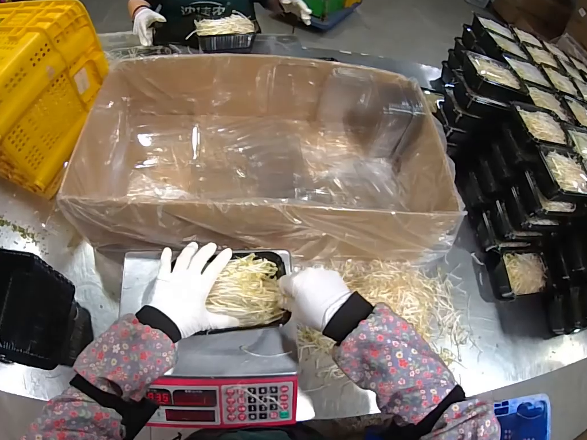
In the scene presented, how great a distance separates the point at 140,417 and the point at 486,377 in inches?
28.02

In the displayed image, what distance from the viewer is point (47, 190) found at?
27.70 inches

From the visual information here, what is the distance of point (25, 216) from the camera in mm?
676

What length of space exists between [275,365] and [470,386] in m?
0.463

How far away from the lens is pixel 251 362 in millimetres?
514

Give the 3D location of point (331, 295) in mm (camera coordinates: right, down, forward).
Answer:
(48, 92, 427)

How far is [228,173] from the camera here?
0.799 meters

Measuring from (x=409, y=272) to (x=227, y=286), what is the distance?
411 mm

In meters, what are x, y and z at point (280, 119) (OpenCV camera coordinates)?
(-0.031, -0.264, 0.903)

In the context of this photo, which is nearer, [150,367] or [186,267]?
[150,367]

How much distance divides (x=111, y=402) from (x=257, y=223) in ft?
1.184

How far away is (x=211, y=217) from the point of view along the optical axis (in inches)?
21.82

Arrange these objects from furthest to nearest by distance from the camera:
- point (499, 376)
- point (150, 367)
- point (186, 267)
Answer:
1. point (499, 376)
2. point (186, 267)
3. point (150, 367)

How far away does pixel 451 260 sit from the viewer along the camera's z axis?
2.593ft

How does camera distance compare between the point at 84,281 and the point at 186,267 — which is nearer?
the point at 186,267

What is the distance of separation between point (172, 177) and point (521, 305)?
912 millimetres

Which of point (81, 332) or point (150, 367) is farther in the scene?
point (81, 332)

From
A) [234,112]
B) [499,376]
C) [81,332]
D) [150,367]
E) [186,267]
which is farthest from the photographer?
[234,112]

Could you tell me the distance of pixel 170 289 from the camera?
0.461 metres

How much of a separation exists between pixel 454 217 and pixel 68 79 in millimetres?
839

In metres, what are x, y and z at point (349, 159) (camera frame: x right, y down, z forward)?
(0.140, -0.150, 0.857)

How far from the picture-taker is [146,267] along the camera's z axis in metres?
0.572

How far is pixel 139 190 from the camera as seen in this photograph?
73.6cm
